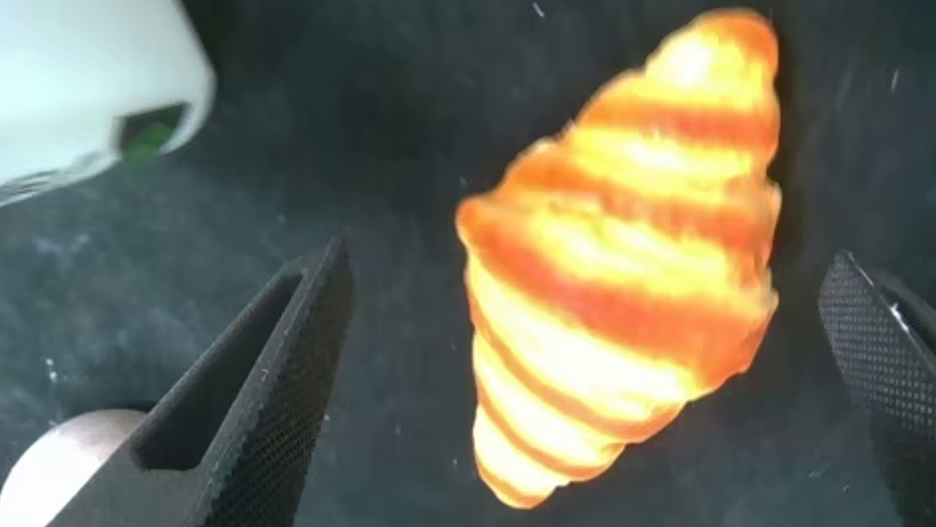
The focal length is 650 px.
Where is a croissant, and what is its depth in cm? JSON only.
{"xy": [631, 246], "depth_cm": 14.4}
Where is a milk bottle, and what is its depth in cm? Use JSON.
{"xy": [22, 84], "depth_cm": 12.8}
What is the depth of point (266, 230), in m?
0.20
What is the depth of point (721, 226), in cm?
14.6
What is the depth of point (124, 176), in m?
0.20
